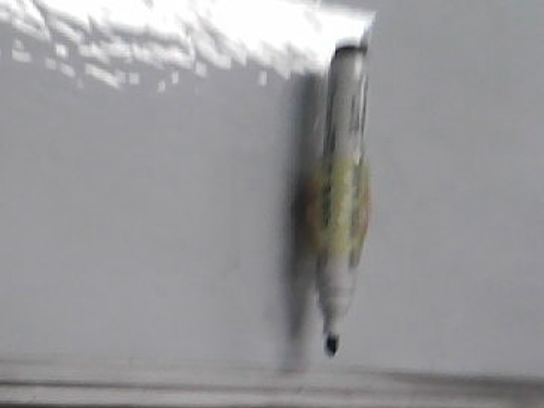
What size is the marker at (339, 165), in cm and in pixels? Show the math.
Physical size: about 12.4 cm
Opposite edges: (339, 48), (339, 341)
Apparent size = 341 - 48 = 293 px
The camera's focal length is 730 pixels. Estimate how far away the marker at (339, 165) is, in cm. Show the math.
Depth = focal length * physical size / apparent size = 730 * 12.4 / 293 = 30.9 cm
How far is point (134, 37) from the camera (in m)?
0.28
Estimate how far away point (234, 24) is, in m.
0.30
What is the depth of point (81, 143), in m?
0.28
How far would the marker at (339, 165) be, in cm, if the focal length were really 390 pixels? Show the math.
Depth = focal length * physical size / apparent size = 390 * 12.4 / 293 = 16.5 cm
